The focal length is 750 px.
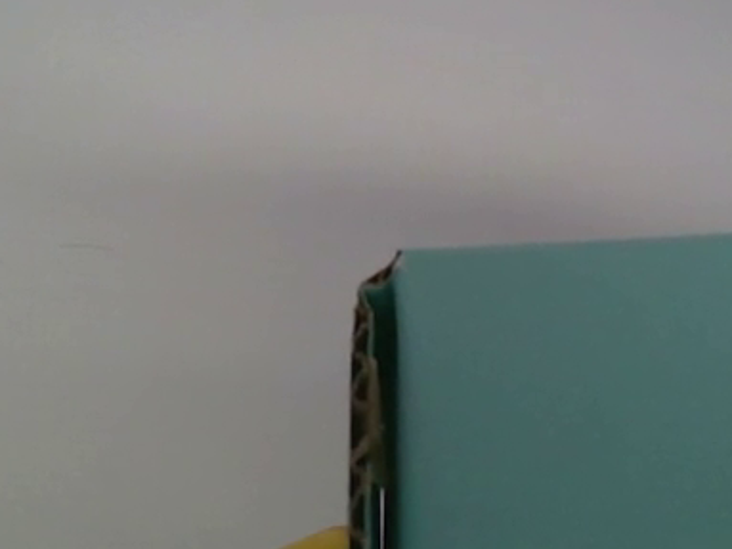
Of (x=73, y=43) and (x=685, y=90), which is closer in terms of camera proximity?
(x=73, y=43)

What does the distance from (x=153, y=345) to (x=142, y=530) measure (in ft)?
0.228

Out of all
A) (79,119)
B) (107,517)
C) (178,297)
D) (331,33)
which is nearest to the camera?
(107,517)

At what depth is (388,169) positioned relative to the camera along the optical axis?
363mm

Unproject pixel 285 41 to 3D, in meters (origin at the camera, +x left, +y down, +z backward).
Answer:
(0.043, -0.124, -0.401)

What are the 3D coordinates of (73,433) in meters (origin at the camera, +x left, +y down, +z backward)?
(0.100, 0.054, -0.256)

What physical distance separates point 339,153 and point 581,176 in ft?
0.427

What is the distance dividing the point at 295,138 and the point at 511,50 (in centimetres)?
15.9

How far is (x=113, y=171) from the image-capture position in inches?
12.77

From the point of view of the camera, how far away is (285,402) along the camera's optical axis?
28.1cm

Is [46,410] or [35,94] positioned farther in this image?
[35,94]

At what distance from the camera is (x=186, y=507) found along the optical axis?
0.250 metres

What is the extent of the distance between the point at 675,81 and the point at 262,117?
0.873 ft

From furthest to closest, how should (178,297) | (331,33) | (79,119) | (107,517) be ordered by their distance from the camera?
1. (331,33)
2. (79,119)
3. (178,297)
4. (107,517)

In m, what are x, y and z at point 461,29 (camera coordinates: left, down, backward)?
(-0.056, -0.144, -0.444)

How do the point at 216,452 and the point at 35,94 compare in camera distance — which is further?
the point at 35,94

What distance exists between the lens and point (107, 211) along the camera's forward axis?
31.2 centimetres

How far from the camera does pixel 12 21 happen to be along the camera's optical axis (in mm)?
362

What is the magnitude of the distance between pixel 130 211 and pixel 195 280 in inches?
1.70

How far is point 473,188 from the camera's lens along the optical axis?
36.9 cm

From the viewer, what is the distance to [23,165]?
0.315 metres

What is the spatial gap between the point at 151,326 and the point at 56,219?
0.208ft

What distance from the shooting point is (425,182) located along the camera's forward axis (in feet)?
1.194
